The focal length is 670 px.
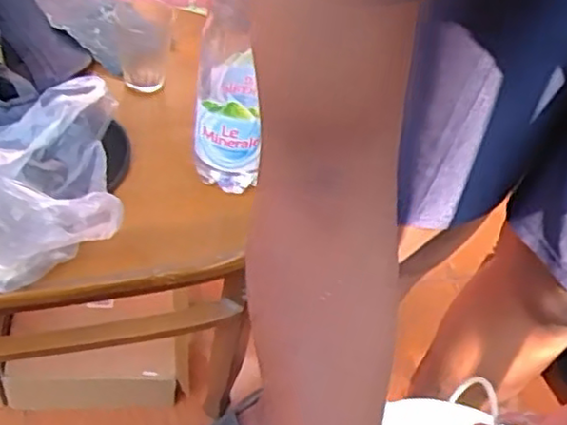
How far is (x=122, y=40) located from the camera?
771 mm

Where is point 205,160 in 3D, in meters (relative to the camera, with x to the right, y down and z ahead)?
(-0.080, -0.053, 0.684)

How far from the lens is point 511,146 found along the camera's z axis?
1.900 ft

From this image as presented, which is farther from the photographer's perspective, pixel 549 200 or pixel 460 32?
pixel 549 200

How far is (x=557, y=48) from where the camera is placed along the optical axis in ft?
1.721

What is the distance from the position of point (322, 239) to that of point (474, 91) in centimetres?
22.4

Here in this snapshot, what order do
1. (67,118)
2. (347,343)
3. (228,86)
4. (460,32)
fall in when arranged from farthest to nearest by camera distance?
1. (228,86)
2. (67,118)
3. (460,32)
4. (347,343)

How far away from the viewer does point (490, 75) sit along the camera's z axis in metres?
0.531

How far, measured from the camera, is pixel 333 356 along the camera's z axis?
0.374m

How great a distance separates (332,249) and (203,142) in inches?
11.99

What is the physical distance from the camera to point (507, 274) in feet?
2.406

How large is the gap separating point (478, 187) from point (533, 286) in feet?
0.541

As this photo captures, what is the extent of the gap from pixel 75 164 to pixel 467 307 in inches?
17.93

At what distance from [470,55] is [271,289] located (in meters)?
0.258

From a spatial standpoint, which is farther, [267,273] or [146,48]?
[146,48]

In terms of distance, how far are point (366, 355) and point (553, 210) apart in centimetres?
30.5

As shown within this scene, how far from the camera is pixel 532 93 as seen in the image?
545 mm

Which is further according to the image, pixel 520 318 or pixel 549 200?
pixel 520 318

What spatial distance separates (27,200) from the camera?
501mm

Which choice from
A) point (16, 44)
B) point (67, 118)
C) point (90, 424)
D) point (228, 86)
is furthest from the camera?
point (90, 424)

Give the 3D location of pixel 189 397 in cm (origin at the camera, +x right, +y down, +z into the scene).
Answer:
(-14.3, 28.5, 101.2)

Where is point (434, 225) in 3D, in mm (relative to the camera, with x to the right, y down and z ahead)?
(133, 13, 617)

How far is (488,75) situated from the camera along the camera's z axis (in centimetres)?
53.1
